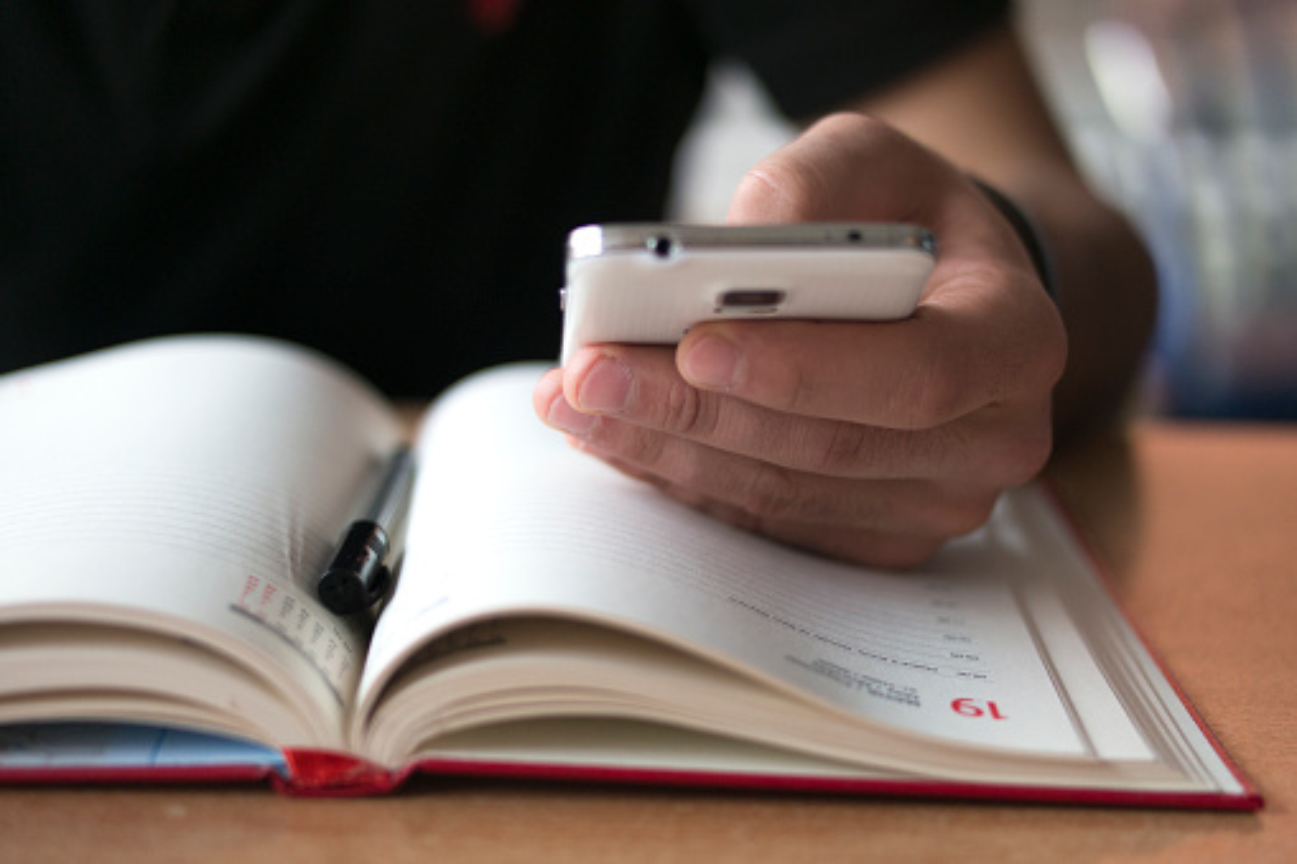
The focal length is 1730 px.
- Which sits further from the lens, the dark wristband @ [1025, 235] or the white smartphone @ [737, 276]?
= dark wristband
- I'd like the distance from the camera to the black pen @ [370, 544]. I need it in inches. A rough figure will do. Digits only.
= 14
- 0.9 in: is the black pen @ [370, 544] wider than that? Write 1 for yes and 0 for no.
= 0
